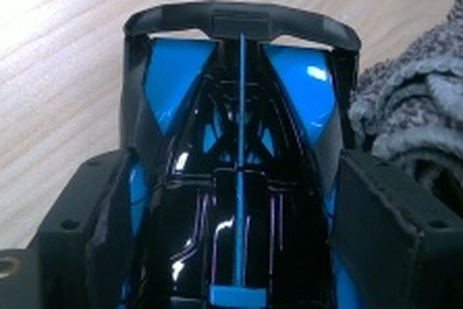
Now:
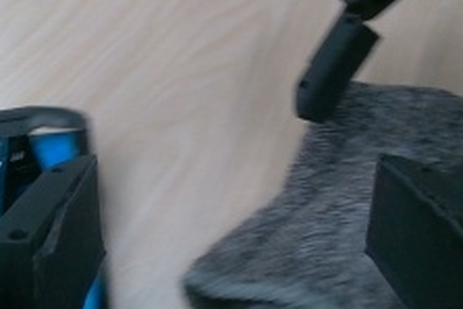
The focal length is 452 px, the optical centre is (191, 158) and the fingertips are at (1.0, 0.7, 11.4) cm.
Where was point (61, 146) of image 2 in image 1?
[308, 66]
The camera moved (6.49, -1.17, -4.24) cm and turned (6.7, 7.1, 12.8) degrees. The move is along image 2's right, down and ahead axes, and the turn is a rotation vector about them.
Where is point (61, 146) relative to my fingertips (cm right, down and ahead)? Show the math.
Same point in image 1: (308, 66)
Lens distortion: small
Corrected for the turn = (308, 66) rotated by (-6.7, -7.1, -12.8) degrees = (232, 105)
Parallax in x = 232 − 61 = 171 px
Pixels from centre = 232 − 191 = 41 px
Depth = (focal length × move right − pixels from centre × move ahead) ÷ parallax = (452 × 6.49 − 41 × (-4.24)) ÷ 171 = (2933.48 − (-173.84)) ÷ 171 = 3107.32 ÷ 171 = 18.2 cm
Right of the camera = (x − centre x) × depth ÷ focal length = (61 − 191) × 18.2 ÷ 452 = -5.2 cm
Down from the camera = (y − centre y) × depth ÷ focal length = (146 − 158) × 18.2 ÷ 452 = -0.5 cm
Offset = (right, down, depth) − fingertips = (-5.2, -0.5, 18.2) − (1.0, 0.7, 11.4) = (-6.2, -1.2, 6.8) cm
Would the fingertips close on that exact spot? no
